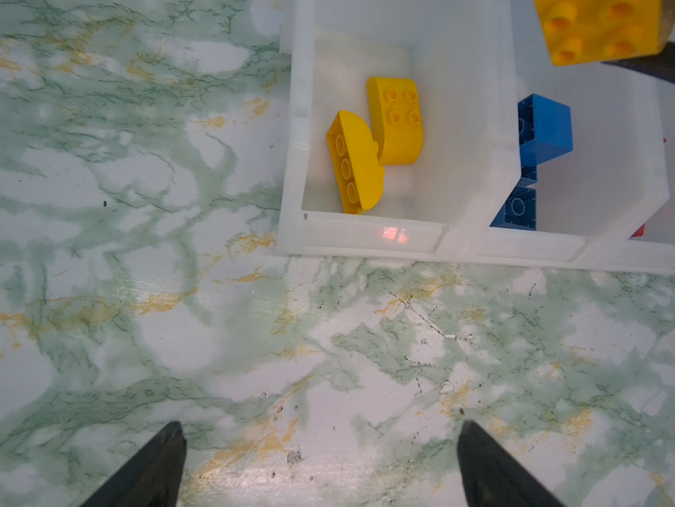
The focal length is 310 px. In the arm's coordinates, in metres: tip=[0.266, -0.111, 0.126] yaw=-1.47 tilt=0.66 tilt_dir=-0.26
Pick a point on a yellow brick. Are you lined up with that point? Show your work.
Yellow brick: at (593, 29)
Where the gripper would land if it went straight down: (267, 368)
Gap right in the picture ≈ 0.075 m
Gap up in the picture ≈ 0.113 m
Picture right, in the arm's axes = (cos(yaw), sin(yaw)) = (cos(-1.47), sin(-1.47)) = (0.101, -0.995)
Picture up, in the arm's axes = (-sin(yaw), cos(yaw)) = (0.995, 0.101)
Move = gap right * picture right + gap up * picture up = 0.075 * (0.101, -0.995) + 0.113 * (0.995, 0.101) = (0.120, -0.063) m
New position = tip + move = (0.266, -0.111) + (0.120, -0.063) = (0.386, -0.174) m
Distance to move = sqrt(0.120^2 + (-0.063)^2) = 0.136 m
Lined up (within 0.02 m)? 0.136 >= 0.02, so no
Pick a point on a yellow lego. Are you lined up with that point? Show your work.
Yellow lego: at (398, 132)
Where the gripper would land if it went straight down: (267, 368)
Gap right in the picture ≈ 0.088 m
Gap up in the picture ≈ 0.155 m
Picture right, in the arm's axes = (cos(yaw), sin(yaw)) = (cos(-1.47), sin(-1.47)) = (0.101, -0.995)
Picture up, in the arm's axes = (-sin(yaw), cos(yaw)) = (0.995, 0.101)
Move = gap right * picture right + gap up * picture up = 0.088 * (0.101, -0.995) + 0.155 * (0.995, 0.101) = (0.163, -0.072) m
New position = tip + move = (0.266, -0.111) + (0.163, -0.072) = (0.429, -0.183) m
Distance to move = sqrt(0.163^2 + (-0.072)^2) = 0.178 m
Lined up (within 0.02 m)? 0.178 >= 0.02, so no
